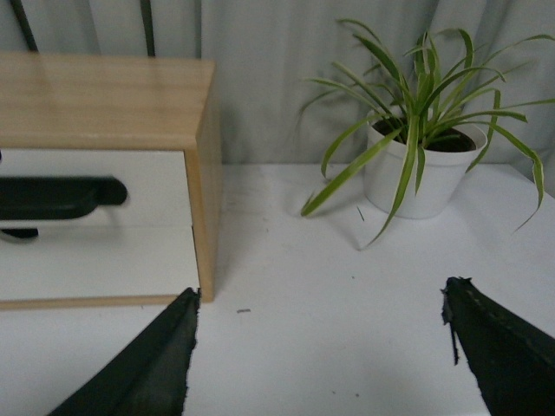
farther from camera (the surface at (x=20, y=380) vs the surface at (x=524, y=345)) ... the surface at (x=20, y=380)
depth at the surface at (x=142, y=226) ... 32 centimetres
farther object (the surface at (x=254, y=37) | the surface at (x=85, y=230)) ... the surface at (x=254, y=37)
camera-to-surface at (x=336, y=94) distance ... 59 centimetres
